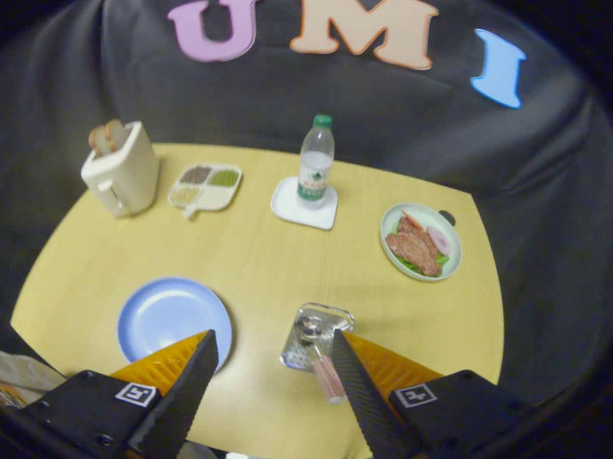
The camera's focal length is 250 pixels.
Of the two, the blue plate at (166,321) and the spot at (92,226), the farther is the spot at (92,226).
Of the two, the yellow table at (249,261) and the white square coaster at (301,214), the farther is the white square coaster.
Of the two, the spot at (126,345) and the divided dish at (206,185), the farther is the divided dish at (206,185).
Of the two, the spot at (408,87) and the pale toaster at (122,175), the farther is the spot at (408,87).
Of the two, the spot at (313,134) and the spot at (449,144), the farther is the spot at (449,144).
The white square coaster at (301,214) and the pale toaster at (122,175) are 0.387 m apart.
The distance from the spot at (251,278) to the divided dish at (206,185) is 0.281 m.
